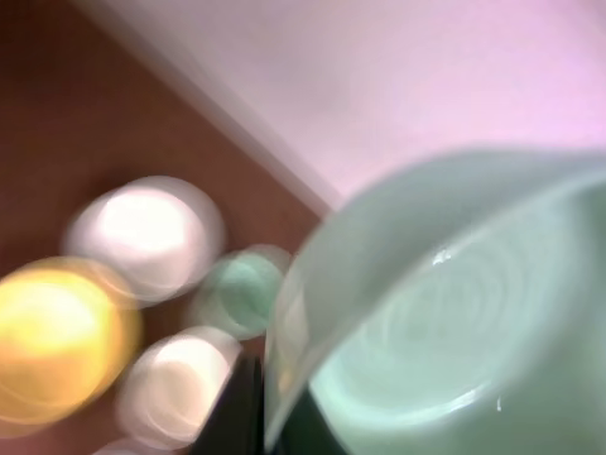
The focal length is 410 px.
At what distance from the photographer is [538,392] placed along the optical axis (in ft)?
0.43

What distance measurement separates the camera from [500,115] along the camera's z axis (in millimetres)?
447

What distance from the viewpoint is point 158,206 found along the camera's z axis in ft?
1.45

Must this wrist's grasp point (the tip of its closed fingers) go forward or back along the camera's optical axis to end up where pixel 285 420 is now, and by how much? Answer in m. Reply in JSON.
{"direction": "back", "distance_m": 0.032}

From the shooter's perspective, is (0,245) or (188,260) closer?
(0,245)

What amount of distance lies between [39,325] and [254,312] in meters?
0.20

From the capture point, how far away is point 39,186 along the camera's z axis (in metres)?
0.42

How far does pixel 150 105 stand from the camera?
55.2 cm

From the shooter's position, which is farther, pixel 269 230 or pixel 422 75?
pixel 269 230

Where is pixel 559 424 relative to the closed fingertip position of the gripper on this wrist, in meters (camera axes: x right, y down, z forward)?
(0.085, 0.025, 0.033)

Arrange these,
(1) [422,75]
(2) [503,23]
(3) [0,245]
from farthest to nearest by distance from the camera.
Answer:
(1) [422,75], (2) [503,23], (3) [0,245]

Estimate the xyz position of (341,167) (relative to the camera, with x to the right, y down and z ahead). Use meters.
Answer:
(0.051, -0.082, 0.571)

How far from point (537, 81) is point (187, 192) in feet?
1.32

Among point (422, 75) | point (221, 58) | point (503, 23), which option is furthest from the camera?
point (221, 58)

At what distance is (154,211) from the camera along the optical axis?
17.60 inches

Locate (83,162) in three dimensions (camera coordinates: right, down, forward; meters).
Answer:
(-0.256, -0.076, 0.458)

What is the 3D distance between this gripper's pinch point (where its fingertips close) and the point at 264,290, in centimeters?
34.7

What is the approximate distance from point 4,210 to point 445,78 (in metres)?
0.47

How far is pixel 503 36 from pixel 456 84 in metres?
0.06

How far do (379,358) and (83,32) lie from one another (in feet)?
2.03

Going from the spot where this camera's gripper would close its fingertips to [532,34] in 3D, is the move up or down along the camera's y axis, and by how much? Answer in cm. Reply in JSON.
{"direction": "up", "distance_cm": 21.2}

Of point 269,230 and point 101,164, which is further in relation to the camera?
point 269,230

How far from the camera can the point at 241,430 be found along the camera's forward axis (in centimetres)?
6.0

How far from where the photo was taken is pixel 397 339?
122 mm

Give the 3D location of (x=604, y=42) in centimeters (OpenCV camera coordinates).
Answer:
(26.1, -16.1, 37.6)

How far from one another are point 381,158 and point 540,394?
0.43m

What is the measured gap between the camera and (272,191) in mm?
598
